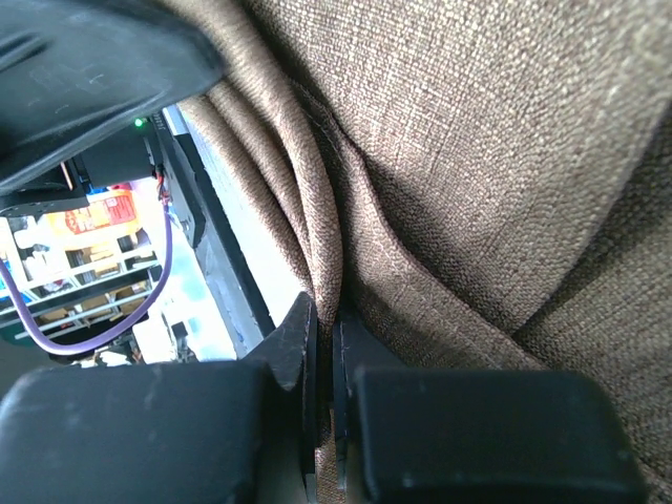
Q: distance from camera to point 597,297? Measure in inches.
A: Point 597,297 sits about 2.7 in away.
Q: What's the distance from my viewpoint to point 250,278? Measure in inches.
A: 11.9 in or so.
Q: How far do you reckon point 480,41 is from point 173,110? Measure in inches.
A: It's about 11.8 in.
